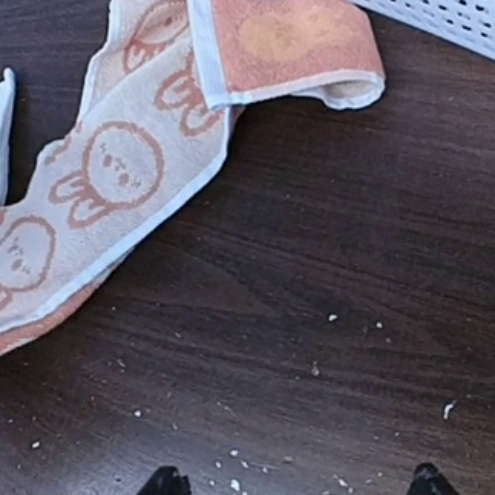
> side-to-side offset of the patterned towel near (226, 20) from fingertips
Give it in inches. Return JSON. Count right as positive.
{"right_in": -1.3}
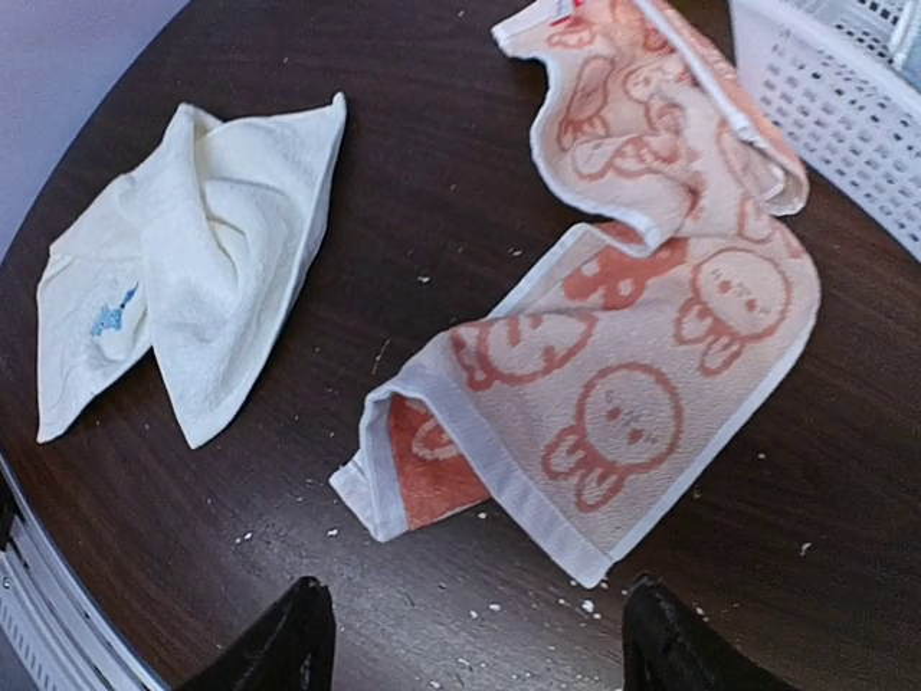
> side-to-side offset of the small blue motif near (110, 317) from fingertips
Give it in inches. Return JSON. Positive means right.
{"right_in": -9.6}
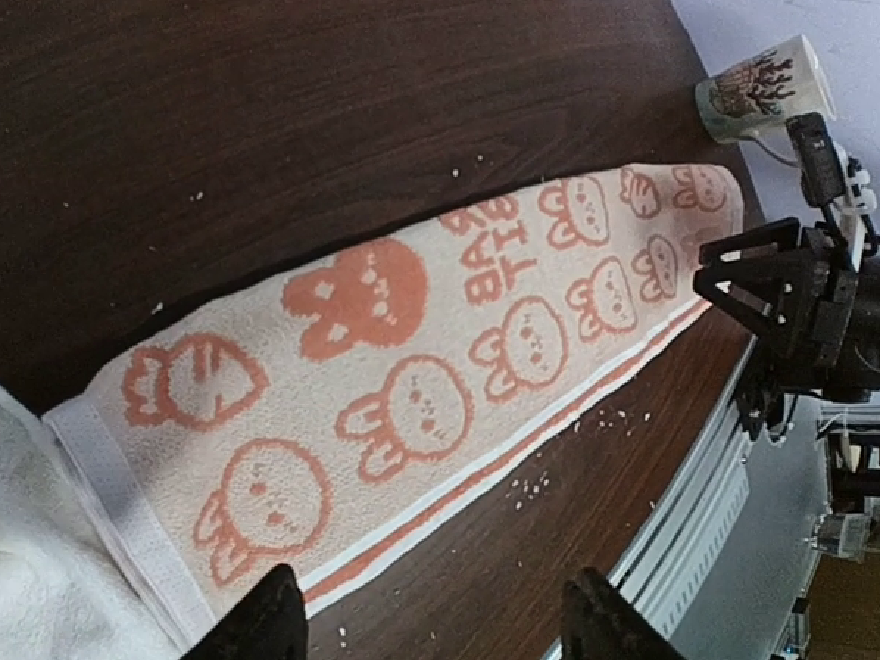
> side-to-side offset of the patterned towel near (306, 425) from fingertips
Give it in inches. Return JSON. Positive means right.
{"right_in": -2.0}
